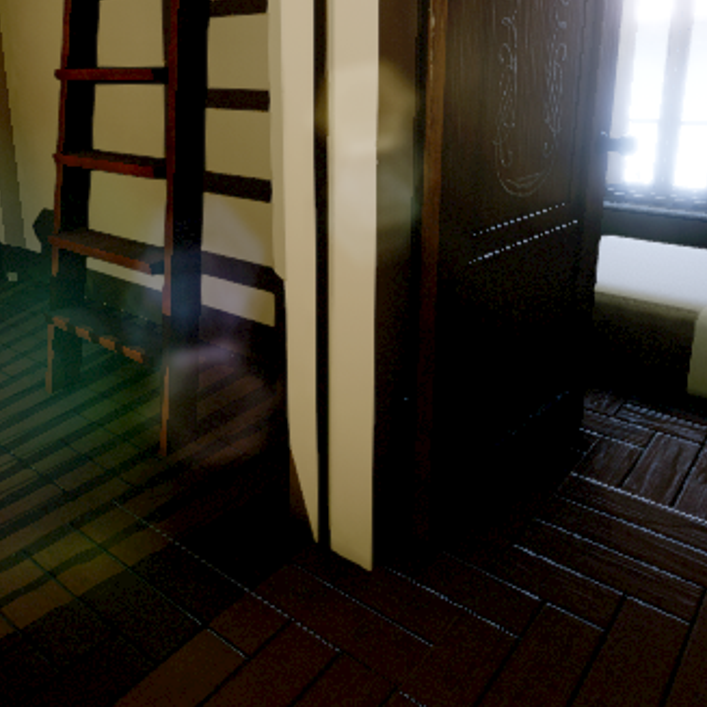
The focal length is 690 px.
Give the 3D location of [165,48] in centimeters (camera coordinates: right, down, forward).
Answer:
(-81, -131, 274)

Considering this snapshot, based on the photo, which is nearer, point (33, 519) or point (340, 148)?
point (340, 148)

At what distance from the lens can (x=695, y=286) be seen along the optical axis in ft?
9.17

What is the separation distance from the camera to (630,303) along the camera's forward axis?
107 inches

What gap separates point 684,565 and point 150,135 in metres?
2.53

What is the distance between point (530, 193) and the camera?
6.37 feet

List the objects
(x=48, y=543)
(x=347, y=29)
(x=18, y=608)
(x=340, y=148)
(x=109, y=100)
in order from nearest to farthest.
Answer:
(x=347, y=29) < (x=340, y=148) < (x=18, y=608) < (x=48, y=543) < (x=109, y=100)

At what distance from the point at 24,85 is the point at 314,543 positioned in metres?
2.97

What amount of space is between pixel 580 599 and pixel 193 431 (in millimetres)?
1266

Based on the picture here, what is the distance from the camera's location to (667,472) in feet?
7.67

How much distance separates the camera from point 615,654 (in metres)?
1.69

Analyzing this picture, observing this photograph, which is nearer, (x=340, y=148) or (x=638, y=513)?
(x=340, y=148)

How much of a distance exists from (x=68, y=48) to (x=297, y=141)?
1.29 meters

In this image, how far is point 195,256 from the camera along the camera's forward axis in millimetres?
2217

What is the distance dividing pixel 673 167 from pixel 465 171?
348cm

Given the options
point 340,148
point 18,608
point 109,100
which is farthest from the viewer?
point 109,100

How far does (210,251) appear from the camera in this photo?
2.98 meters

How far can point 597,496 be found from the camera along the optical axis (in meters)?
2.21

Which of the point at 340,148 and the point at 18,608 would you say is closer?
the point at 340,148

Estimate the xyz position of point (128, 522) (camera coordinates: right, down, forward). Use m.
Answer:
(-0.65, 0.46, 2.03)

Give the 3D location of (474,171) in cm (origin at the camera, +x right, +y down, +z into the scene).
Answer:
(29, -46, 168)

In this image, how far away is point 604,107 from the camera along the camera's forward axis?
82.2 inches

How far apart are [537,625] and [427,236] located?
92 cm
